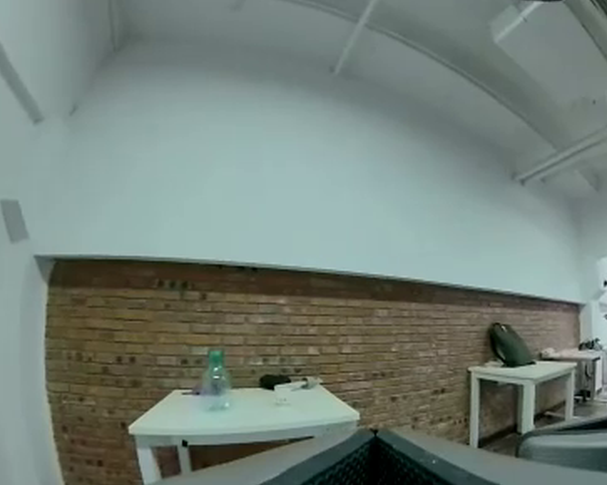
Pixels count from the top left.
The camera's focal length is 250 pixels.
How much larger is the depth of the brick wall at (392, 335) than that of the green-capped bottle at (214, 378)? I need it in m.
0.64 m.

Estimate depth: point (378, 402). I need it in m.
1.34 m.

Can you tell how far the white worktop at (248, 415) is from the camera? I need it in m.
0.81 m.

Please estimate how far the green-capped bottle at (214, 378) lies from the white worktop at (248, 415). I need it in m.
0.19 m.

